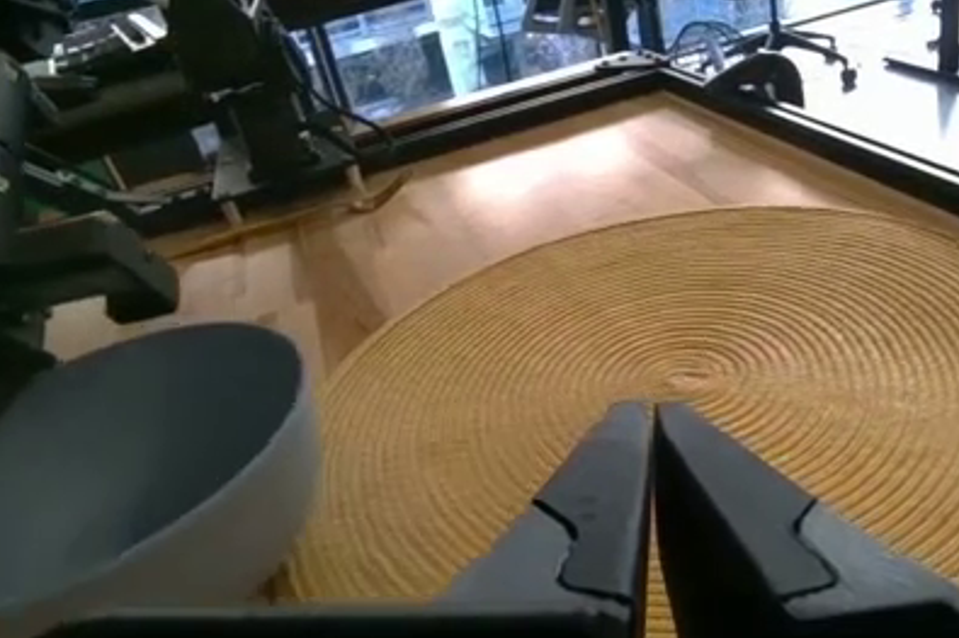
Operator: how far forward along the gripper's pointing direction is the bowl @ (122, 503) relative to the finger tips
(in inches) Just the number.
Robot: 6.7
Operator: How far is the round woven placemat @ (855, 340) from the end of the gripper fingers, in inches? Just the number.
Robot: 11.2
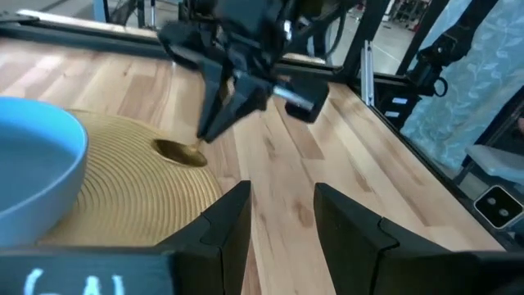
Operator: how far forward along the gripper's pointing direction is the blue bowl @ (42, 132) relative to the finger tips
(in inches) Just the number.
Robot: 5.6
